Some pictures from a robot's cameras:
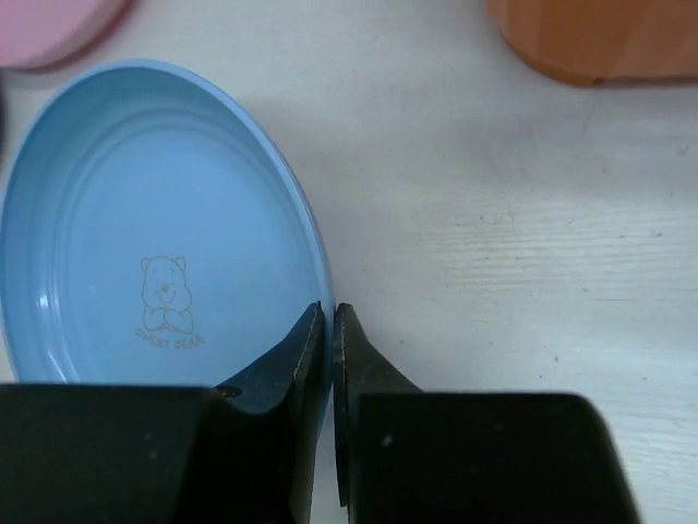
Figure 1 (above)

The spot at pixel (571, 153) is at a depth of 191 mm.
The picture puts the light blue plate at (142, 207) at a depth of 201 mm.
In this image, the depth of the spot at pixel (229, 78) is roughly 251 mm.
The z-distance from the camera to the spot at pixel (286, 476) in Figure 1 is 61 mm.
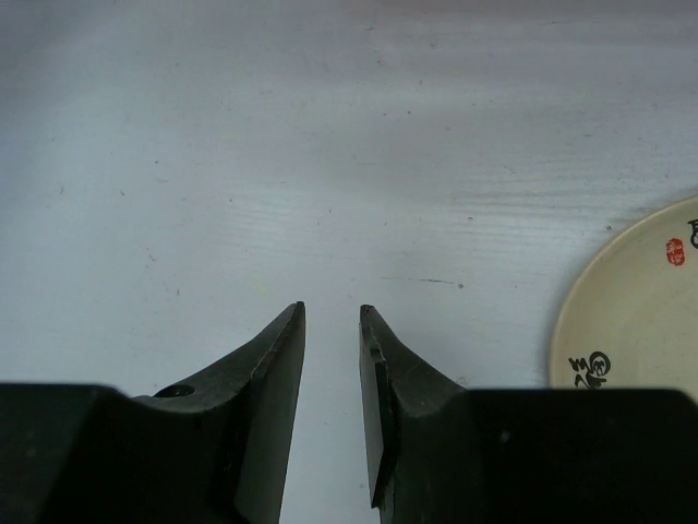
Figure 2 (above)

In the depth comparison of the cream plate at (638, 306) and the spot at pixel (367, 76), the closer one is the cream plate at (638, 306).
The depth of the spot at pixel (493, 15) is 217 mm.
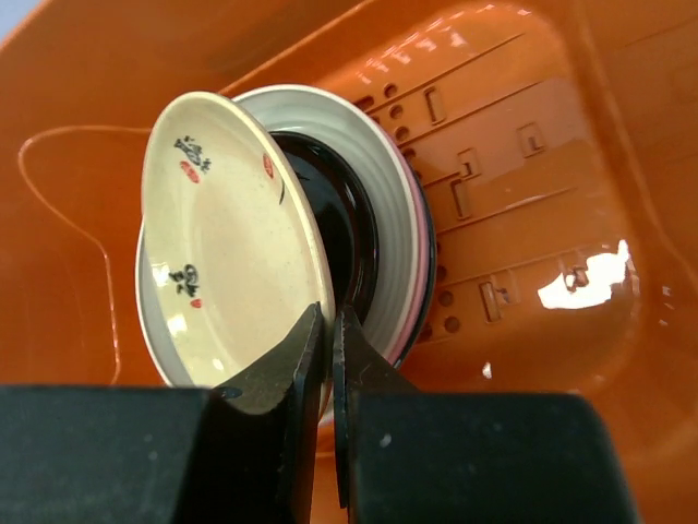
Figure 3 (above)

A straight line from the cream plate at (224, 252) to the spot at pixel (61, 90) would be 175 mm long.
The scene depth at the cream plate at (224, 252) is 206 mm.
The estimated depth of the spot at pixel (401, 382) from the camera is 81 mm.
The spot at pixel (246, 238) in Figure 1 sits 179 mm from the camera.
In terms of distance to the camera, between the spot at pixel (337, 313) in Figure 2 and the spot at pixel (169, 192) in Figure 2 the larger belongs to the spot at pixel (169, 192) in Figure 2.
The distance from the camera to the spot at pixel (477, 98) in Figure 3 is 255 mm.
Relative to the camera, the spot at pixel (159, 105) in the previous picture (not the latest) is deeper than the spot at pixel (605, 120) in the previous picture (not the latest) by 105 mm.
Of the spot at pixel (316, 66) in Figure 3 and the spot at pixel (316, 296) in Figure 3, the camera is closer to the spot at pixel (316, 296) in Figure 3.
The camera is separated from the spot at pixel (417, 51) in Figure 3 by 274 mm.
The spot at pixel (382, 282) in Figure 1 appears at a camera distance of 212 mm.
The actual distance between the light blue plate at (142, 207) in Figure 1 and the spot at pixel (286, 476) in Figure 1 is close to 176 mm.
